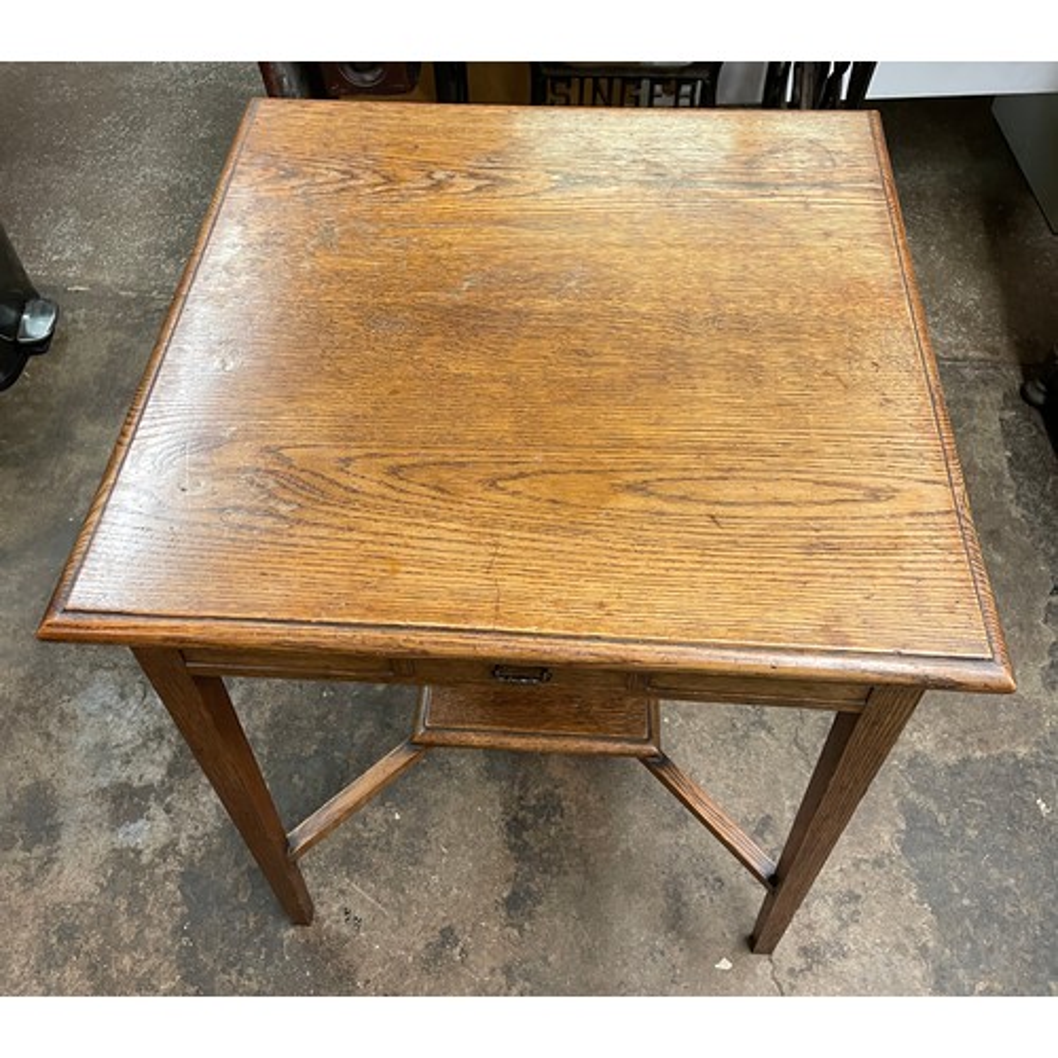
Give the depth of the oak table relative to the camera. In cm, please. approx. 109.9 cm
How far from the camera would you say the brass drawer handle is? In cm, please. approx. 104.9 cm
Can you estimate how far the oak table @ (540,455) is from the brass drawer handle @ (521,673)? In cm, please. approx. 16.2 cm
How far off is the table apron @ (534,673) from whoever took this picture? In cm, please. approx. 104.8 cm
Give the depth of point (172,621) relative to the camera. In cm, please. approx. 101.2 cm
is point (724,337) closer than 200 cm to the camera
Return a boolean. true
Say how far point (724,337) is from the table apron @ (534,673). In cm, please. approx. 31.6 cm
